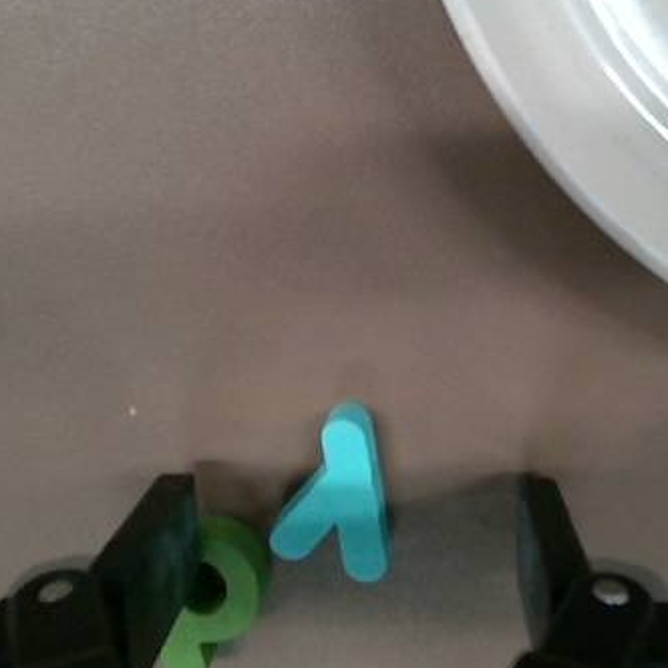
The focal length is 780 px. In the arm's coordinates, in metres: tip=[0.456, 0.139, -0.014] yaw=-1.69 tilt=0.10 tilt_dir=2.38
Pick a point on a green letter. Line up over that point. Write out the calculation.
Green letter: at (220, 596)
Where the gripper would land: (363, 514)
Error right in the picture ≈ -0.029 m
Error up in the picture ≈ -0.013 m
Picture right, in the arm's axes = (cos(yaw), sin(yaw)) = (cos(-1.69), sin(-1.69)) = (-0.119, -0.993)
Picture up, in the arm's axes = (-sin(yaw), cos(yaw)) = (0.993, -0.119)
Move = error right × picture right + error up × picture up = -0.029 × (-0.119, -0.993) + (-0.013) × (0.993, -0.119) = (-0.009, 0.030) m
New position = tip + move = (0.456, 0.139) + (-0.009, 0.030) = (0.447, 0.169) m
Length of the move = √((-0.009)² + 0.030²) = 0.031 m
Lined up already (within 0.02 m)? 0.031 ≥ 0.02, so no
